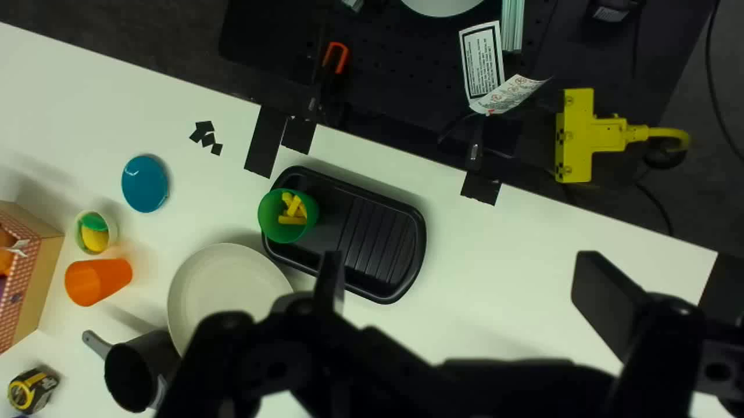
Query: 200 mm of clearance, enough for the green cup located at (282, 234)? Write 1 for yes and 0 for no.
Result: 1
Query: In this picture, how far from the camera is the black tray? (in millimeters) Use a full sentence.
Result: In camera coordinates, the black tray has a depth of 642 mm.
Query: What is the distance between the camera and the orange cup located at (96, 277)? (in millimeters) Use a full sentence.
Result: The orange cup located at (96, 277) has a depth from the camera of 701 mm.
